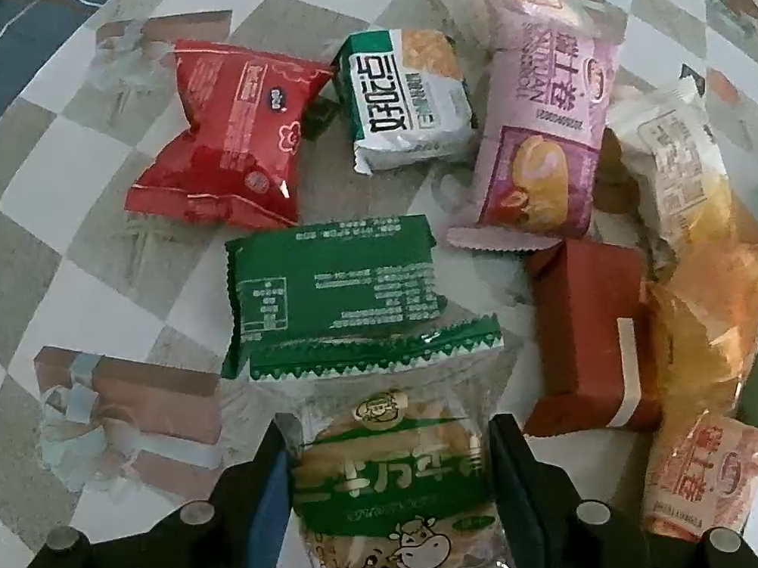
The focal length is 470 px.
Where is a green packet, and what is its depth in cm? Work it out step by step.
Location: (343, 280)
Opposite edges: (231, 308), (433, 279)
Apparent size = √((433 - 231)² + (308 - 279)²) = 204 px
True size ≈ 7.0 cm
Depth = focal length · true size / apparent size = 470 · 7.0 / 204 = 16.1 cm
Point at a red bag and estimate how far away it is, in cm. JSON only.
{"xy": [233, 170], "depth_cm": 15.9}
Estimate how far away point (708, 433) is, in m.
0.14
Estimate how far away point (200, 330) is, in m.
0.17
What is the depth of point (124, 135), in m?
0.19
